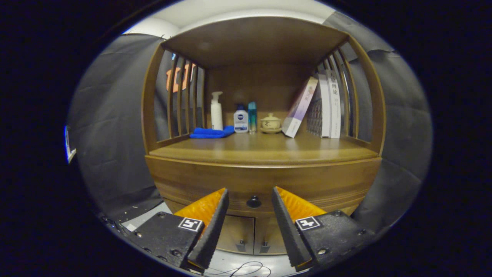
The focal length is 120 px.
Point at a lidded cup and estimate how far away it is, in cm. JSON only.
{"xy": [270, 123], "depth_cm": 44.3}
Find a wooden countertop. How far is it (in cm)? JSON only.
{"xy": [265, 152], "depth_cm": 24.0}
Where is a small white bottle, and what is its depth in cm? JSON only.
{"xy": [241, 121], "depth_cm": 50.0}
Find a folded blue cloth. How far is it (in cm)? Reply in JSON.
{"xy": [211, 132], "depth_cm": 41.3}
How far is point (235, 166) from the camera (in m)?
0.192
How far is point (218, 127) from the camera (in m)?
0.475
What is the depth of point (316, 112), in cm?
37.1
